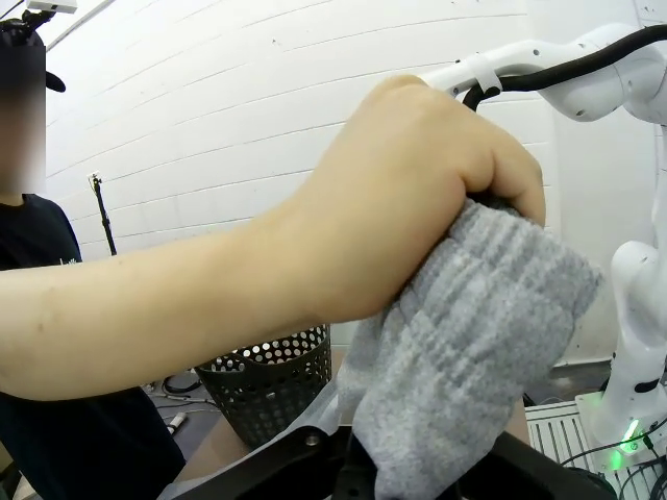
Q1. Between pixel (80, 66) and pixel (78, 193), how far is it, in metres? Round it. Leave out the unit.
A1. 0.91

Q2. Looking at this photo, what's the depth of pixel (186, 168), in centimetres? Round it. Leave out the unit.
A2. 199

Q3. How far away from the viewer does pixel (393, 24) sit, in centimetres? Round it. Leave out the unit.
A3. 156

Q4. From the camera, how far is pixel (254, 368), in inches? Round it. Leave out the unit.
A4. 19

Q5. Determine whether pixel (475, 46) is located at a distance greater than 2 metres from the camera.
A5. No.

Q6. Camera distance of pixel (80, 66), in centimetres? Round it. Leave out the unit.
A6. 193

